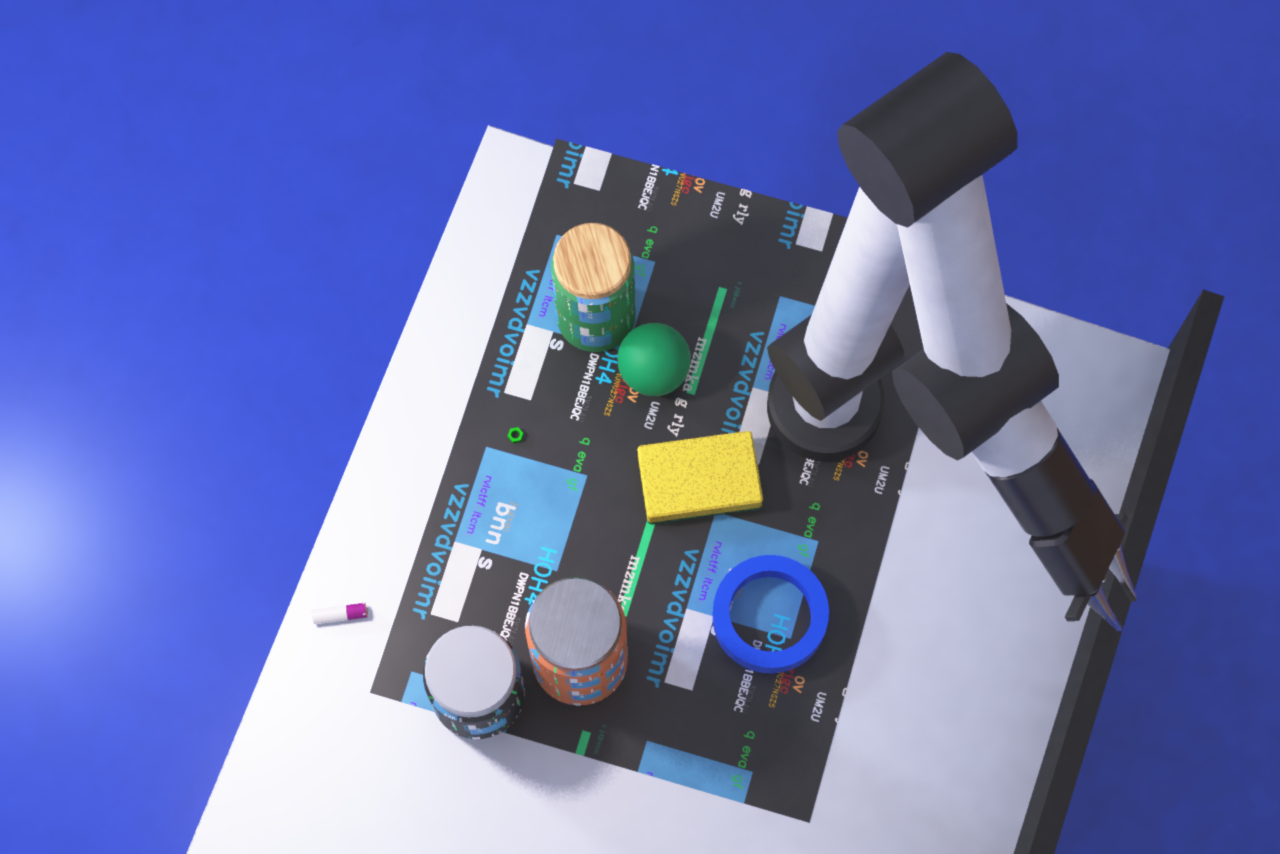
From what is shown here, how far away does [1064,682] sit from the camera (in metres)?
2.21

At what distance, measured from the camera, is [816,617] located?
7.229ft

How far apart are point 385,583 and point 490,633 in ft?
0.54

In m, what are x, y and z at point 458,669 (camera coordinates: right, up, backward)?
(-0.158, -0.212, -2.108)

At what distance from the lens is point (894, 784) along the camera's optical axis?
2181 millimetres

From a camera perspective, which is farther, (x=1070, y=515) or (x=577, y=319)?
(x=577, y=319)

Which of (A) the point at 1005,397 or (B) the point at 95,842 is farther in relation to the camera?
(B) the point at 95,842

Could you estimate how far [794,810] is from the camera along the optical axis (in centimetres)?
217.4

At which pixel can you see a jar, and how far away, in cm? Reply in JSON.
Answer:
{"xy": [474, 682], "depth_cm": 210.5}

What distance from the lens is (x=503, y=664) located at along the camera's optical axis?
6.921ft

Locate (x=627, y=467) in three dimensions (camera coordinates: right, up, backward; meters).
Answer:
(-0.012, -0.038, -2.273)

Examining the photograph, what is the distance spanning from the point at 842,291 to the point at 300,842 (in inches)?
28.25

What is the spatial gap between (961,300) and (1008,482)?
0.17 m

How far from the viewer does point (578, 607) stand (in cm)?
207.8

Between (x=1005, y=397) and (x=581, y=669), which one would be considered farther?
(x=581, y=669)

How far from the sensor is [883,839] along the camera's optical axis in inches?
85.26

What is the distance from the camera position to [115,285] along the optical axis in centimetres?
313.9

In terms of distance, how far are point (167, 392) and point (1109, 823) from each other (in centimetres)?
129.5
